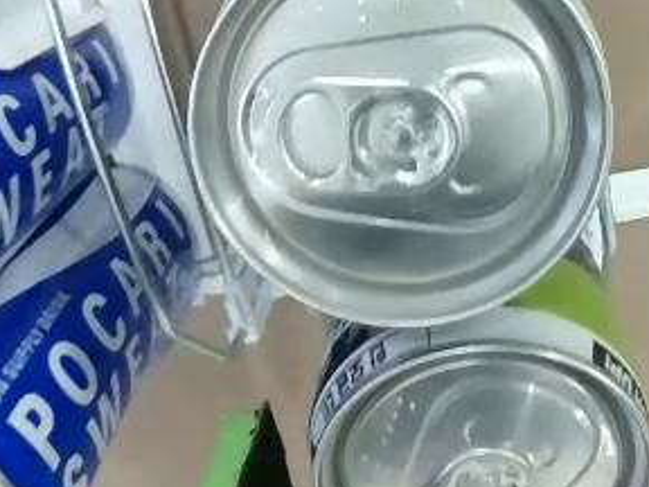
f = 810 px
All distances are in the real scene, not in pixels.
the spot at pixel 167,113 to the spot at pixel 496,64 dist: 170 millimeters
farther target (the spot at pixel 167,113, the spot at pixel 404,134): the spot at pixel 167,113
range the spot at pixel 100,21 to the spot at pixel 404,134: 164 millimeters
farther from lens, the spot at pixel 496,64 or the spot at pixel 100,21: the spot at pixel 100,21
shallower of the spot at pixel 68,172 and the spot at pixel 530,89: the spot at pixel 530,89
the spot at pixel 629,147 observed depth: 245 millimeters
